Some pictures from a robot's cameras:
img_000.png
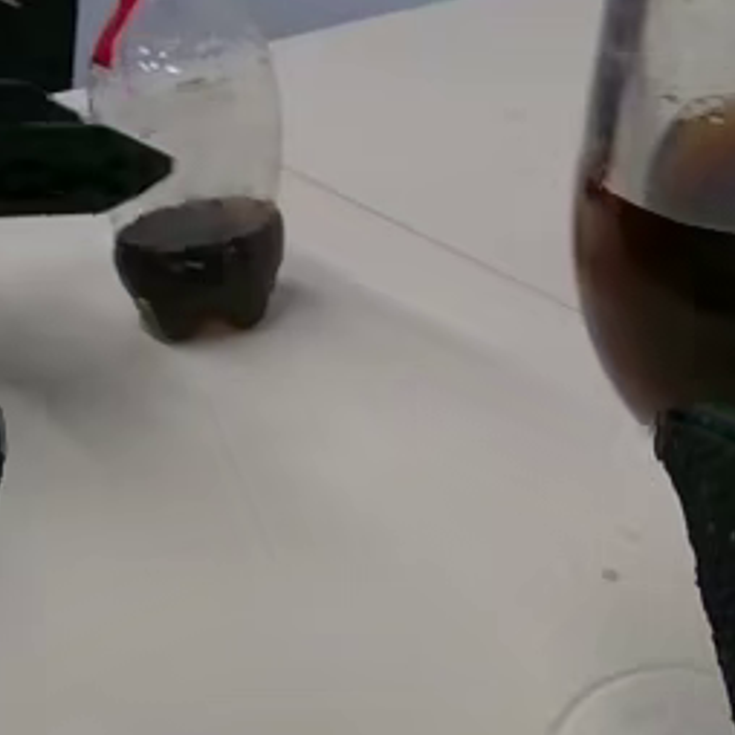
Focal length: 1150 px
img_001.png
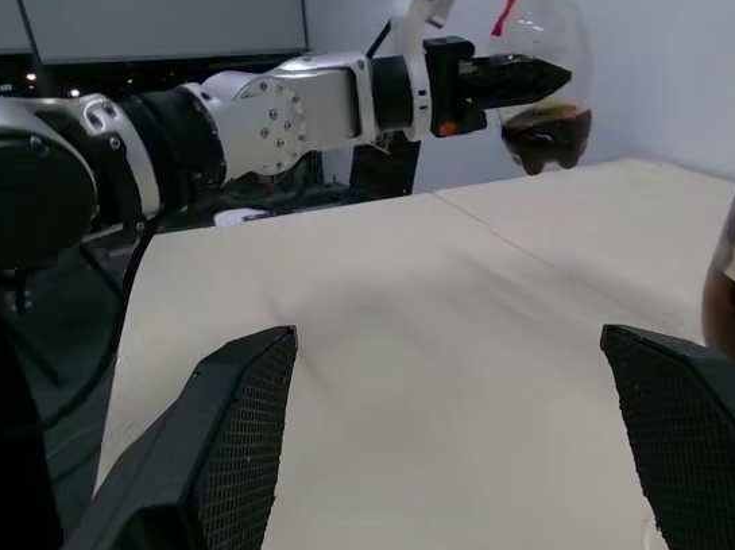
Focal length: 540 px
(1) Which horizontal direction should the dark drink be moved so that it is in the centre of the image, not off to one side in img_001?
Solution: left
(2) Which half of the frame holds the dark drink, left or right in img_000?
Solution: left
